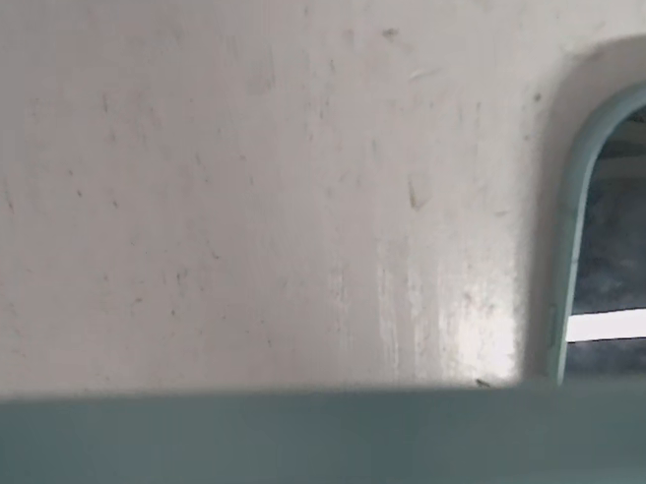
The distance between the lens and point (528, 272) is 4.4 in.
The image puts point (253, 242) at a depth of 4.2 in.
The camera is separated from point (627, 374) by 4.4 in.
